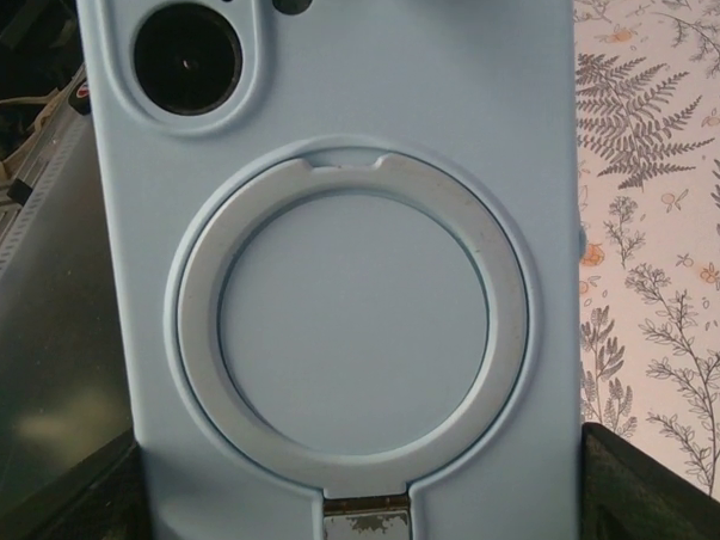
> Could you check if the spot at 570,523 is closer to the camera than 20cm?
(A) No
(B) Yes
(B)
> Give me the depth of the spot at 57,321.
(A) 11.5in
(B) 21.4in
(B)
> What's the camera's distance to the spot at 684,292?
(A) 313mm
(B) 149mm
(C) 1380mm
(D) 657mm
(A)
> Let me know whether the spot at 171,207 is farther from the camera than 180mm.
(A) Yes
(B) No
(B)
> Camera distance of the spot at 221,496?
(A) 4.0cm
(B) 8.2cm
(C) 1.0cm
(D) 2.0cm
(B)
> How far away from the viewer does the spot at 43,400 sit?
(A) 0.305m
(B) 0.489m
(B)
